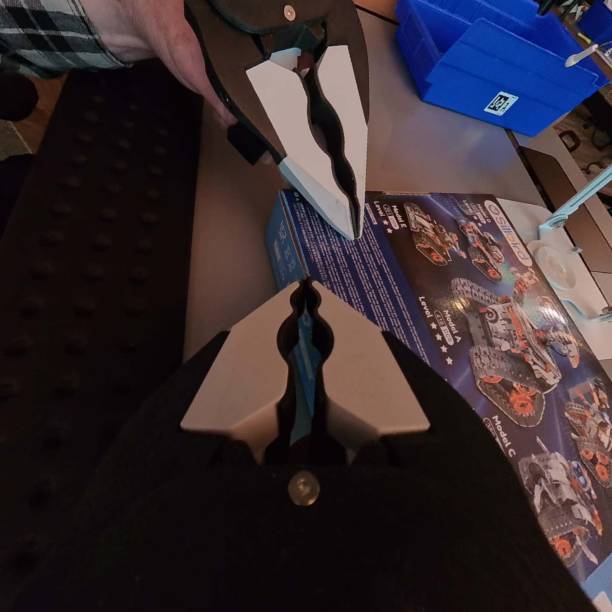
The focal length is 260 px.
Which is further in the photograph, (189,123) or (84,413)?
(189,123)

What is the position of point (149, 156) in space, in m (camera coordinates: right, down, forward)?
(-0.118, -0.113, 0.199)

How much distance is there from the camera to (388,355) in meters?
0.085

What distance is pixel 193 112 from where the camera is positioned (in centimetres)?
24.0

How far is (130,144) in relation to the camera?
0.649 ft

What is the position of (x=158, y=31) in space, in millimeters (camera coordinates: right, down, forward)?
(-82, -154, 148)

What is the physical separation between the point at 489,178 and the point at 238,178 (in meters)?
0.368

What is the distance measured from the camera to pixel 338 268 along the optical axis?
16.3 centimetres

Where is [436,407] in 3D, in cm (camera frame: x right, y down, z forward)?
(3.4, 2.7, 6.9)

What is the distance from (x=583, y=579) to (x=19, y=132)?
3.193ft

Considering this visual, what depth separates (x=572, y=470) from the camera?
155mm

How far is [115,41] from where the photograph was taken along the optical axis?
172mm

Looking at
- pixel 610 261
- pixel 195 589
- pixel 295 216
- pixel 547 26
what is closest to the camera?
pixel 195 589

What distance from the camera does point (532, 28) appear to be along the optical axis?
0.492 m

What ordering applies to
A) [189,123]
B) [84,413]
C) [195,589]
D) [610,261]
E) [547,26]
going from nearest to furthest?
[195,589], [84,413], [189,123], [610,261], [547,26]

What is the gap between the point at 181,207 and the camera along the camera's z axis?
19.7 cm

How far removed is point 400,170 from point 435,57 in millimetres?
192

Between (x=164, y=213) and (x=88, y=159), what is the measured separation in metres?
0.061

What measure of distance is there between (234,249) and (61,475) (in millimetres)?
163

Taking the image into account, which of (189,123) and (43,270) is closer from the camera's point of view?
(43,270)

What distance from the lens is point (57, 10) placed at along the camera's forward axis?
0.509 ft

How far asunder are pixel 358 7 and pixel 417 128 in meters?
0.323

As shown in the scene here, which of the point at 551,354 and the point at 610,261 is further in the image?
the point at 610,261
